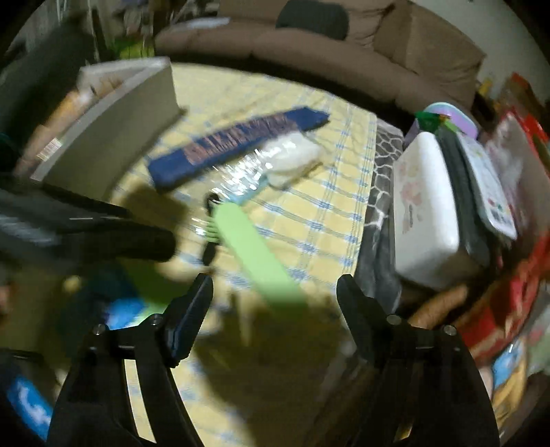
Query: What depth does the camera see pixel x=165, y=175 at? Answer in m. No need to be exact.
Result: Around 0.22 m.
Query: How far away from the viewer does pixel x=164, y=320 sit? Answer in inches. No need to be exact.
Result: About 3 in.
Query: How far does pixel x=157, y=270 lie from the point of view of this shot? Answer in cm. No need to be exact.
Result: Maybe 18 cm.
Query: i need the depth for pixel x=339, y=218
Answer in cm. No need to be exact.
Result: Approximately 24 cm.
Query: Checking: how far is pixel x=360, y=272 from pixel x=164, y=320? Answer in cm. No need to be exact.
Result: Roughly 19 cm in a straight line.
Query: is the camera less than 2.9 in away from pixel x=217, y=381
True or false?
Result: False
